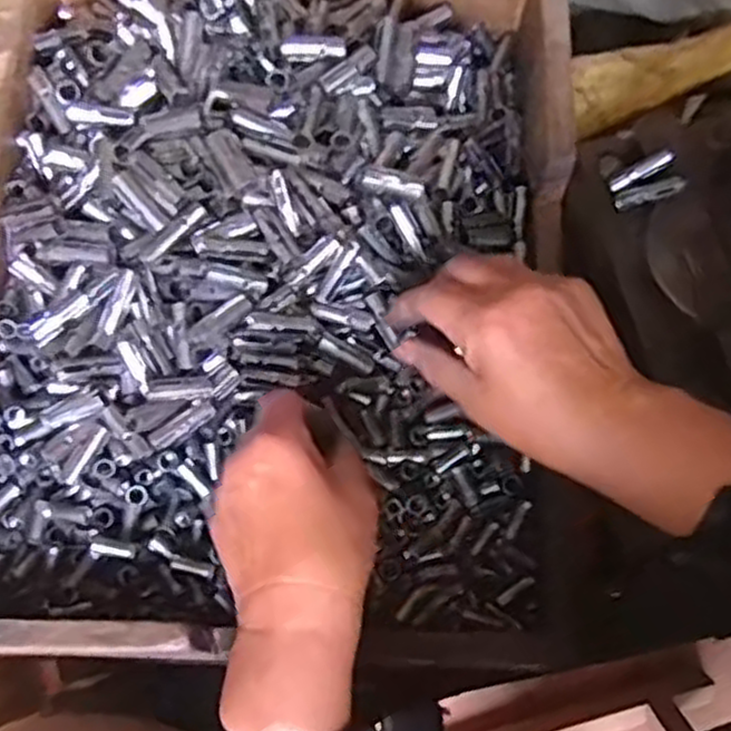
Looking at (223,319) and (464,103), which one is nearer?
(223,319)

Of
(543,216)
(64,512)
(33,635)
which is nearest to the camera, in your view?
(33,635)

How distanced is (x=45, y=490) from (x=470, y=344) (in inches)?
10.02

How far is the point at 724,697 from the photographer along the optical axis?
811mm

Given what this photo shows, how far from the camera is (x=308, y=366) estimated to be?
0.490 metres

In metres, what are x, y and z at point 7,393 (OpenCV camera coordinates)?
(-0.211, 0.017, 0.473)

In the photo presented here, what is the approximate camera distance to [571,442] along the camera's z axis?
1.311ft

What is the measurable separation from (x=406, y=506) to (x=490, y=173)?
22.6 cm

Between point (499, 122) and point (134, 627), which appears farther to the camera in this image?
point (499, 122)

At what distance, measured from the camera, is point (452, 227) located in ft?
1.699

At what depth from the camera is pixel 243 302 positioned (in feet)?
1.538

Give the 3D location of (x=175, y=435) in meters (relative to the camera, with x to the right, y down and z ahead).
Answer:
(-0.107, 0.040, 0.458)

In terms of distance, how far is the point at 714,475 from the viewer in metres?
0.383

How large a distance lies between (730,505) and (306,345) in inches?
9.39

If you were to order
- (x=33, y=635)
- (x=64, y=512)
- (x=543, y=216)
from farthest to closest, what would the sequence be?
(x=543, y=216), (x=64, y=512), (x=33, y=635)

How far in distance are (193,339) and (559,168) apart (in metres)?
0.238

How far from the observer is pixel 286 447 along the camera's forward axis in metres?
0.375

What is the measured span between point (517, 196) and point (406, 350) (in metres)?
0.147

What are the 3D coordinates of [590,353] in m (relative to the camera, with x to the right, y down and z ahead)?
(0.106, -0.004, 0.409)

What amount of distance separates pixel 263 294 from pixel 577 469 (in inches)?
7.82

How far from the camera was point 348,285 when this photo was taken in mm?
496

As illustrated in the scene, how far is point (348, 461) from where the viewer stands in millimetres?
415

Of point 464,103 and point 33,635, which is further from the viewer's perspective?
point 464,103
